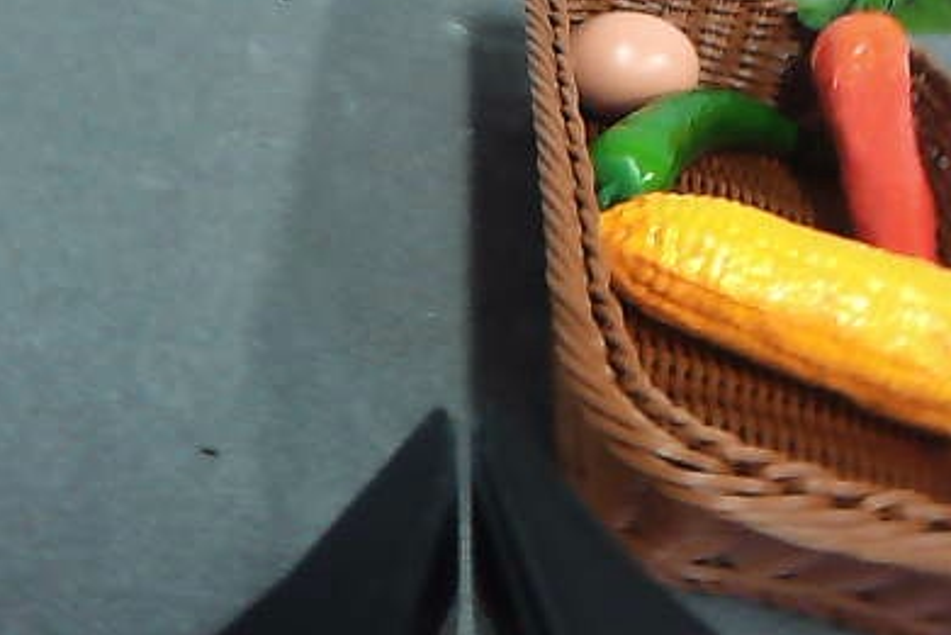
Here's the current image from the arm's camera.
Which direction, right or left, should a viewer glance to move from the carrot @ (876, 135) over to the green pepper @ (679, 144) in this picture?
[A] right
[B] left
B
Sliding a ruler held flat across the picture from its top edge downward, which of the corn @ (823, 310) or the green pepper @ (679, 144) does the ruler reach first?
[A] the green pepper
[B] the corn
A
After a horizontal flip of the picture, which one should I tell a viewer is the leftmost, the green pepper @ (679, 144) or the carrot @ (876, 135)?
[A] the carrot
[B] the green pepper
A
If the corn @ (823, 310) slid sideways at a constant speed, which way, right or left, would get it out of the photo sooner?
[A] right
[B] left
A
